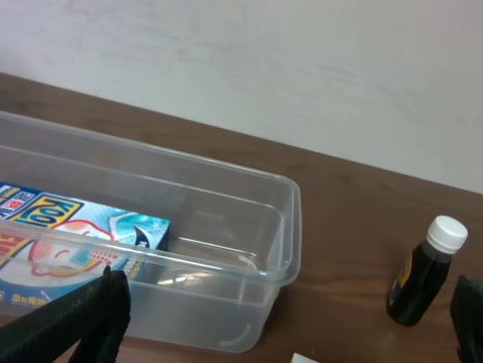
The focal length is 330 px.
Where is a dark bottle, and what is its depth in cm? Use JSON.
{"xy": [417, 285], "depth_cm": 29.8}
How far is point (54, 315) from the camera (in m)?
0.070
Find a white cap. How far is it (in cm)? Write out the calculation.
Position in the image: (448, 231)
Edges: (436, 249), (456, 220)
Apparent size = sqrt((456 - 436)**2 + (249 - 220)**2) = 35 px
True size ~ 3.2 cm
Distance from the camera = focal length * true size / apparent size = 330 * 3.2 / 35 = 30.2 cm
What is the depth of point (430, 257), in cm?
28.8
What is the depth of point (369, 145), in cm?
60.9
